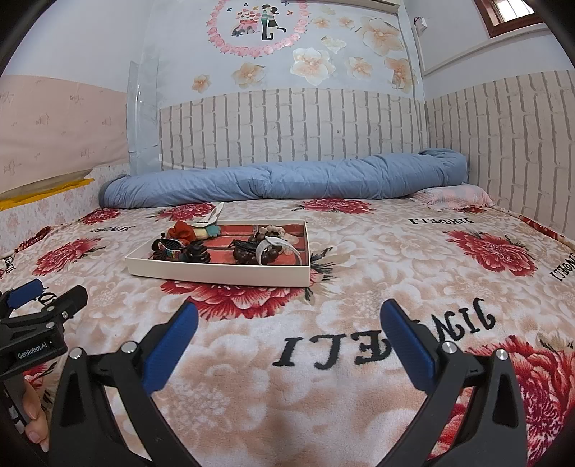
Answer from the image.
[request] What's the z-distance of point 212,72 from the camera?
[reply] 109.7 cm
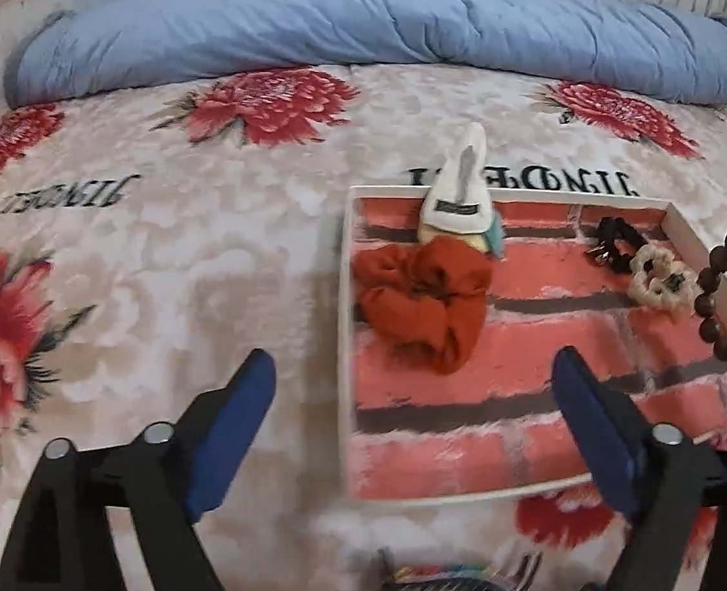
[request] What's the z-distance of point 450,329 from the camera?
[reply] 23.5 cm
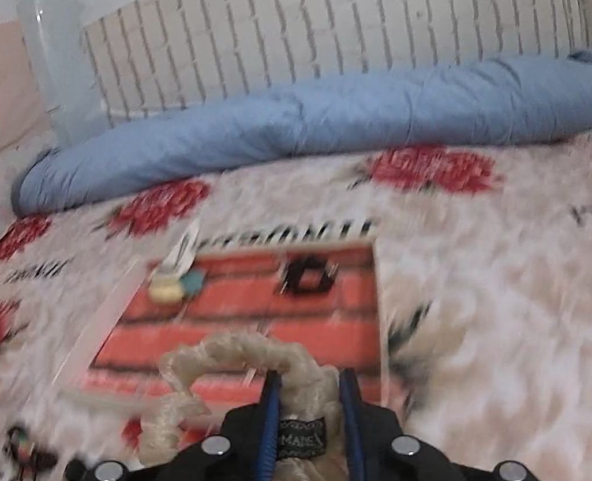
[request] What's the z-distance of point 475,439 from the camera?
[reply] 21.0 cm
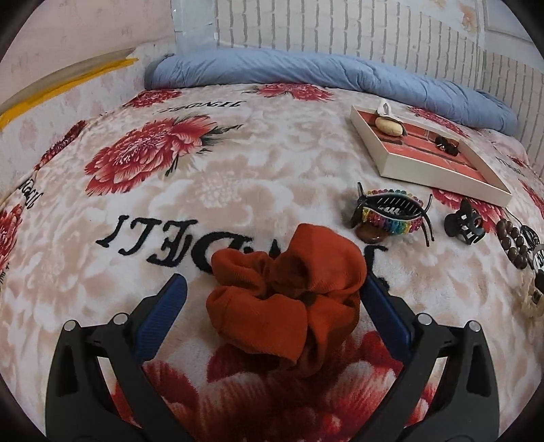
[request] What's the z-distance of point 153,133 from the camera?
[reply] 35.0 cm
